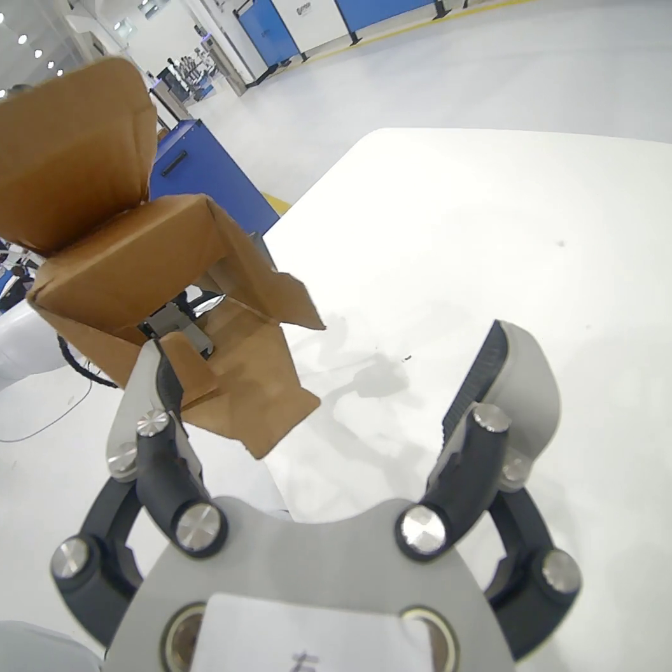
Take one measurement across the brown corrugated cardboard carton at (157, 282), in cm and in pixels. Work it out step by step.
Real span: about 16.2 cm
Endpoints: (15, 98), (279, 439)
Span in pixels = sqrt((279 - 15)^2 + (439 - 98)^2) = 431 px
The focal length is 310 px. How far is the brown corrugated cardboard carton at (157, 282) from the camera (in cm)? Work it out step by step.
Distance = focal length * real span / span in pixels = 310 * 16.2 / 431 = 11.7 cm
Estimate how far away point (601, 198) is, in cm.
33.2
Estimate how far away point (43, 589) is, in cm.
139.4
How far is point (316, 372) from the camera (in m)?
0.405
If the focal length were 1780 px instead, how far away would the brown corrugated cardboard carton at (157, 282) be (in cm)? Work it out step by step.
Distance = focal length * real span / span in pixels = 1780 * 16.2 / 431 = 66.9 cm
